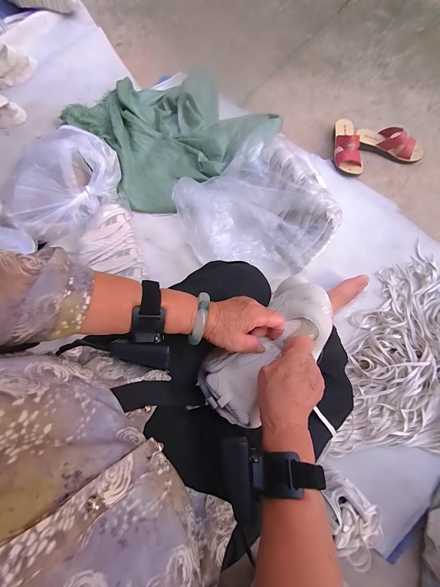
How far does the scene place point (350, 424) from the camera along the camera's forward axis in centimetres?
69.9

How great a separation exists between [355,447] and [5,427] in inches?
30.58

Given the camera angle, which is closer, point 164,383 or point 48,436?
point 48,436

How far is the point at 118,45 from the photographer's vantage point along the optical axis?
1220mm

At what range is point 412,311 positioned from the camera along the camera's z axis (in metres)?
0.796

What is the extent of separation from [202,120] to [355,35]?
83.3cm

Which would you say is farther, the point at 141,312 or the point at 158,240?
the point at 158,240

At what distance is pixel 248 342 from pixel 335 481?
448mm

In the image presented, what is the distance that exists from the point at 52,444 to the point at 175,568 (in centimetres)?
11.9

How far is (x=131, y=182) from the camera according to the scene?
96.4cm

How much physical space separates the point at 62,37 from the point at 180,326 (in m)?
1.662

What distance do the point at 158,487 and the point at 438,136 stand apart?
53.74 inches

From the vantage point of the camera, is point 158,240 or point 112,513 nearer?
point 112,513

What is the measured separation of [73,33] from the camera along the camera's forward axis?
1235mm

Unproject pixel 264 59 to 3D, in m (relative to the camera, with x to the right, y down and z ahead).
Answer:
(0.194, -1.012, 1.180)

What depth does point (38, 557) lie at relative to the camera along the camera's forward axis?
0.139 m

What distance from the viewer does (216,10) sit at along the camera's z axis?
1.276 metres

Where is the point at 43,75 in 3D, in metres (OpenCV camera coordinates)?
(-0.758, -0.935, 1.172)

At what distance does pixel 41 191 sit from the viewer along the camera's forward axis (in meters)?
0.745

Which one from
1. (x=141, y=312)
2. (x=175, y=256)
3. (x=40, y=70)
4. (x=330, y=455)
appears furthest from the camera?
(x=40, y=70)

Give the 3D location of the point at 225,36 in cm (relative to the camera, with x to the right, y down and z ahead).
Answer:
(2.7, -120.6, 128.1)

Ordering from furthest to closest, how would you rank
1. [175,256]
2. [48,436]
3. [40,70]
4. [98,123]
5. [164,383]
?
[40,70] > [98,123] > [175,256] > [164,383] > [48,436]

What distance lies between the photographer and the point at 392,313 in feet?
2.594
